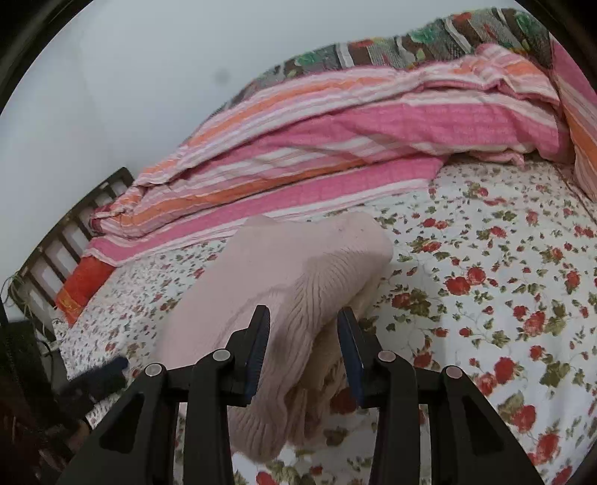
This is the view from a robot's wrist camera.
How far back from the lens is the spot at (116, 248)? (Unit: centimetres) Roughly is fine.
68 cm.
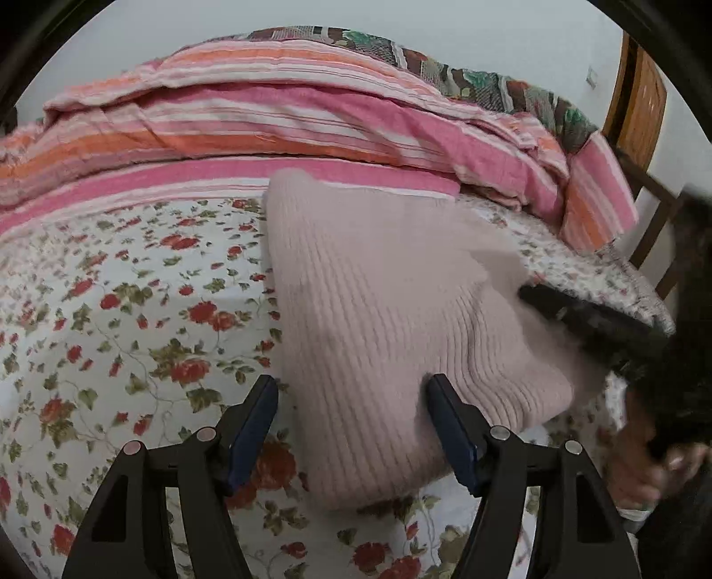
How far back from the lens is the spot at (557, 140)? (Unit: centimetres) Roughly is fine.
43 cm.
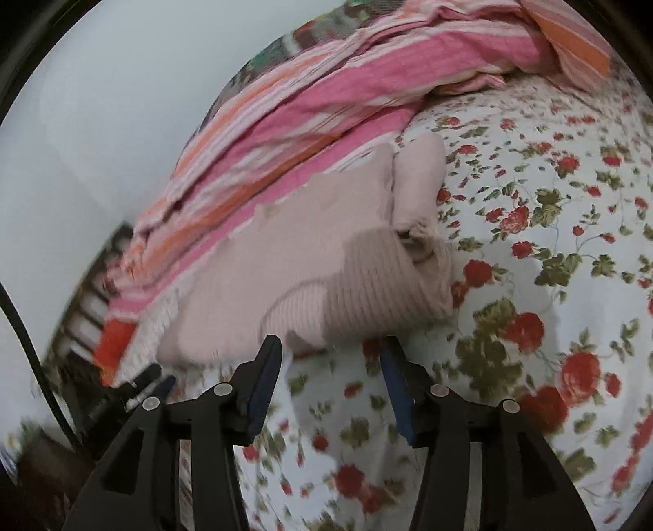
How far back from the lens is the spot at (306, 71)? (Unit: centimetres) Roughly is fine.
30 cm.
